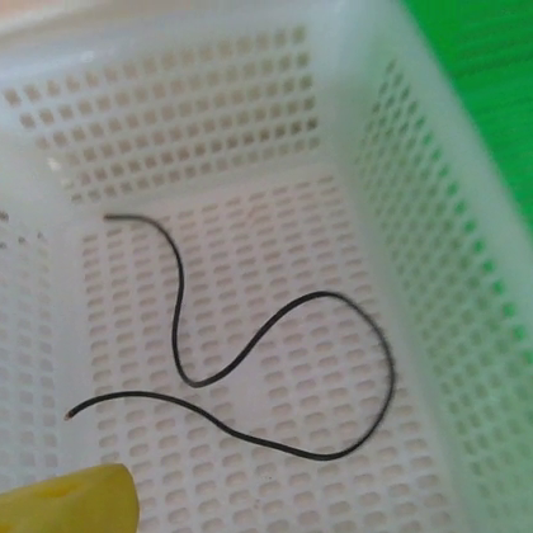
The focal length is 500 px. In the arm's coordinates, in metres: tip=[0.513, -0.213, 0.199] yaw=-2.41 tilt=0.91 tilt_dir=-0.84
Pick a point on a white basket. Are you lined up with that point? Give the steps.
White basket: at (296, 138)
Where the gripper would land if lowered vertically: (347, 528)
Error right in the image ≈ -0.029 m
Error up in the image ≈ 0.231 m
Image right, in the arm's axes = (cos(yaw), sin(yaw)) = (cos(-2.41), sin(-2.41)) = (-0.744, -0.668)
Image up, in the arm's axes = (-sin(yaw), cos(yaw)) = (0.668, -0.744)
Move = error right × image right + error up × image up = -0.029 × (-0.744, -0.668) + 0.231 × (0.668, -0.744) = (0.176, -0.152) m
Goal = tip + move = (0.513, -0.213) + (0.176, -0.152) = (0.689, -0.365) m
Distance to move = √(0.176² + (-0.152)²) = 0.233 m
Lined up (within 0.02 m)? 0.233 ≥ 0.02, so no
